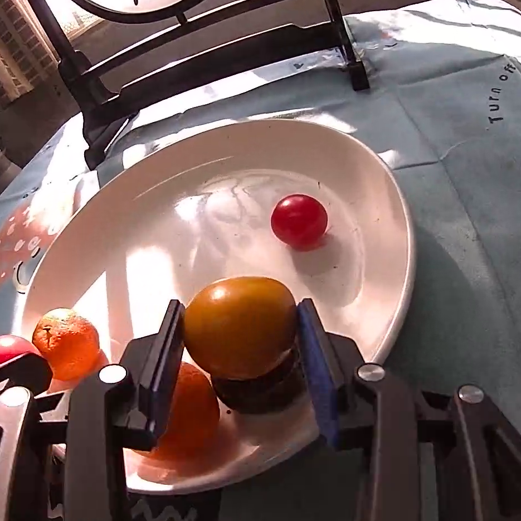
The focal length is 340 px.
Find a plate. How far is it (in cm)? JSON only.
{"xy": [192, 204], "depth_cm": 25.9}
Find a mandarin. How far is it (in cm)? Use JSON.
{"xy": [66, 342], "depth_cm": 16.3}
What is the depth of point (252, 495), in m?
0.11
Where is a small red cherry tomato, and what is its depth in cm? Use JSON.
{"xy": [299, 220], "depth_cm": 17.8}
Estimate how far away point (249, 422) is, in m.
0.12
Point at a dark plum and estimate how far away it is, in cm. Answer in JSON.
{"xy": [262, 390], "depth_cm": 11.7}
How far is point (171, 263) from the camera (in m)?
0.22
